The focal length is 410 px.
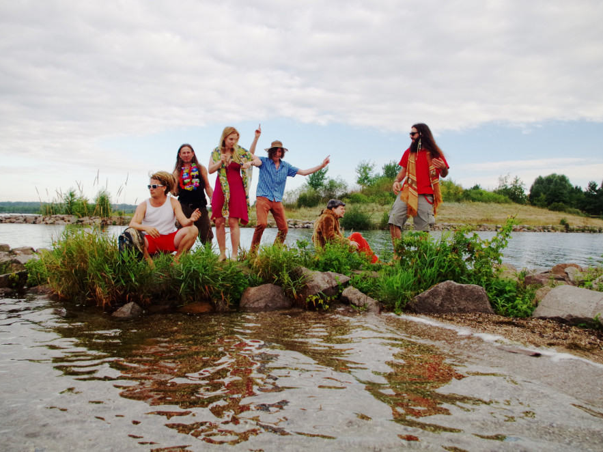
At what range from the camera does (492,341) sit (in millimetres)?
3966

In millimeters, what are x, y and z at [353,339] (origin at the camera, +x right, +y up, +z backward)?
(500, -1092, -3985)

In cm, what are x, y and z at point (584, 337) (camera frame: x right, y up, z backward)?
(270, -107, -398)

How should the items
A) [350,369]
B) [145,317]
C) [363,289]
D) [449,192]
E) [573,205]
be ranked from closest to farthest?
[350,369], [145,317], [363,289], [449,192], [573,205]

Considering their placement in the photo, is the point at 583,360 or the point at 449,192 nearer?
the point at 583,360

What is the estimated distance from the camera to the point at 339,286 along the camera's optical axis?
5640mm

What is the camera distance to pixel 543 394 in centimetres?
273

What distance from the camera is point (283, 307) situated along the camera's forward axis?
17.7ft

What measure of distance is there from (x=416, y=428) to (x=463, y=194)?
47.7m

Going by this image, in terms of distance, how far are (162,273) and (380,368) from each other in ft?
10.6

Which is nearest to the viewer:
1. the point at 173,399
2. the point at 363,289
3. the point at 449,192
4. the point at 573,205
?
the point at 173,399

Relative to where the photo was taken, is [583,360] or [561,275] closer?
[583,360]

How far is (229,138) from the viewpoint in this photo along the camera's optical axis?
690 centimetres

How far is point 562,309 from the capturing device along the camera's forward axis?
4.48 m

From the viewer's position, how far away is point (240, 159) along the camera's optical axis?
23.1 ft

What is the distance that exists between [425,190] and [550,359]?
3.75 metres

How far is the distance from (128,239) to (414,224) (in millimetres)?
4425

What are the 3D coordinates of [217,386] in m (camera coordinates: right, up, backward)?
(-0.56, -1.07, -2.73)

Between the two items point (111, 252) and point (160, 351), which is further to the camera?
point (111, 252)

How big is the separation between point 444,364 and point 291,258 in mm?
2983

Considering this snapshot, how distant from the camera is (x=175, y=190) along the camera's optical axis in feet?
20.6

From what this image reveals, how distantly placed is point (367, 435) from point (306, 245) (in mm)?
4362

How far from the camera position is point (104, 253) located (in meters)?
5.31
